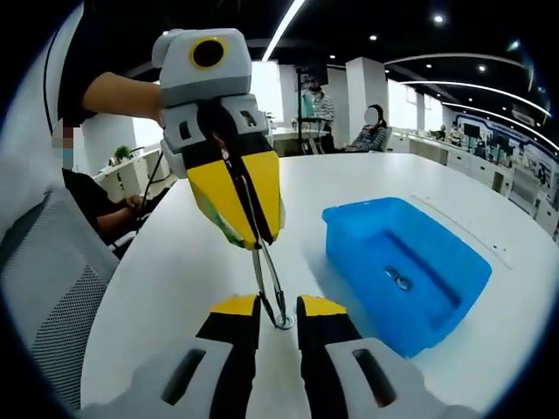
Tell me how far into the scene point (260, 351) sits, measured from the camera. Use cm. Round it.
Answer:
About 11 centimeters
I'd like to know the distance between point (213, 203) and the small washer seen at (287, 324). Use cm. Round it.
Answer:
About 12 centimeters
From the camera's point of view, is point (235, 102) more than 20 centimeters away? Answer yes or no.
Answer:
No
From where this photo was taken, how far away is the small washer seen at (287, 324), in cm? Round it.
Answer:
About 13 centimeters
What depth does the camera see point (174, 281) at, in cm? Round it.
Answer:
About 17 centimeters
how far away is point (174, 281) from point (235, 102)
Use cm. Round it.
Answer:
About 19 centimeters
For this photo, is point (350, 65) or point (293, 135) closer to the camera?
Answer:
Point (293, 135)
